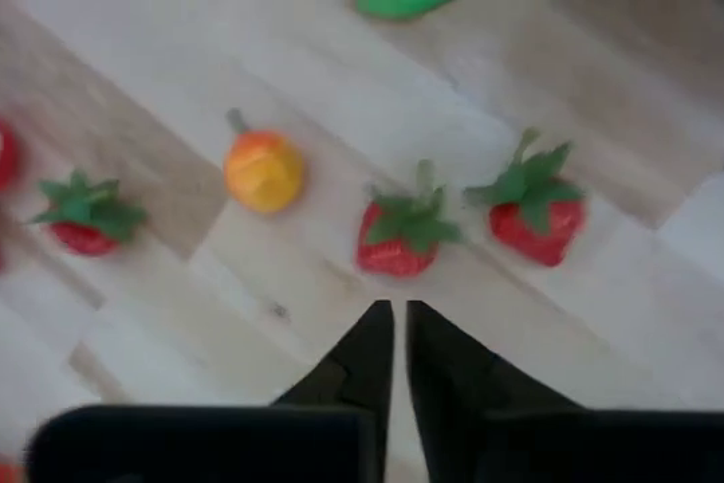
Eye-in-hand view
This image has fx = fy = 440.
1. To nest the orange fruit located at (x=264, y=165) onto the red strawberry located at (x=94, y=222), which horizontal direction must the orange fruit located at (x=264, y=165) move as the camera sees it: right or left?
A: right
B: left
B
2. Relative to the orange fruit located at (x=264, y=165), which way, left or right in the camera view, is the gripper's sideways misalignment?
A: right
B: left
A
